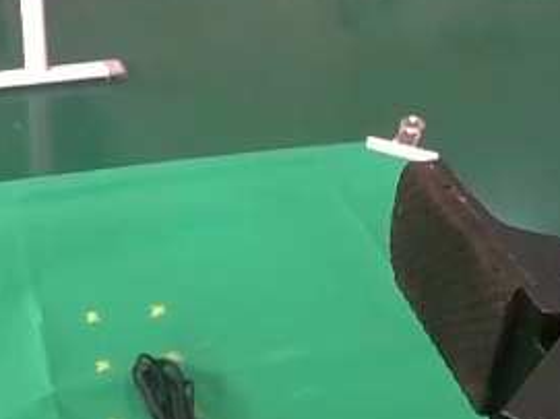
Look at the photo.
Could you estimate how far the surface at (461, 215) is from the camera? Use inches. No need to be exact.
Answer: approximately 5 inches
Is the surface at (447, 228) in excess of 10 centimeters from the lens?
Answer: yes
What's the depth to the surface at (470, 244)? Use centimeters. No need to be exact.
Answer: approximately 13 centimeters
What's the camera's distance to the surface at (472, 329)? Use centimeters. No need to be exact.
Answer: approximately 13 centimeters
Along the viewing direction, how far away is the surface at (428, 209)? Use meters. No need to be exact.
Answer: approximately 0.15 meters
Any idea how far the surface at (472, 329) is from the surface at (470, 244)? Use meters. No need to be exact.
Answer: approximately 0.01 meters
